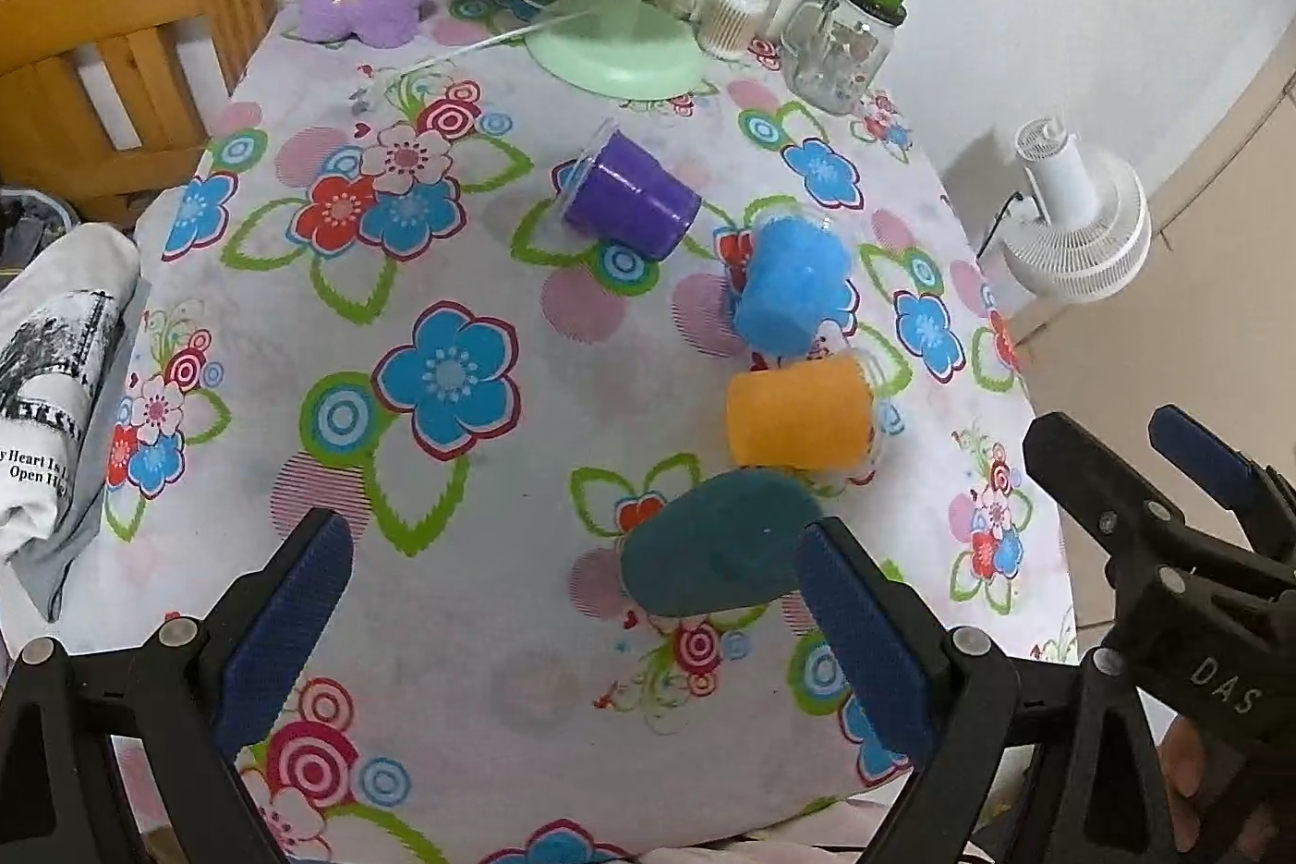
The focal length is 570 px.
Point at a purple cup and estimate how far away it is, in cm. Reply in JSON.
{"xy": [629, 199], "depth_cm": 34.1}
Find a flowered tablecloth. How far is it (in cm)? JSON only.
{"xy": [472, 285], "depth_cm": 35.8}
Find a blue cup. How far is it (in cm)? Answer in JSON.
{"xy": [795, 289], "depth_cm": 33.1}
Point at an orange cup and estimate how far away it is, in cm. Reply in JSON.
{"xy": [795, 410], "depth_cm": 29.0}
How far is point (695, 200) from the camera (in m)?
0.352
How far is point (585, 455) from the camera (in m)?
0.320
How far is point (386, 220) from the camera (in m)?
0.371
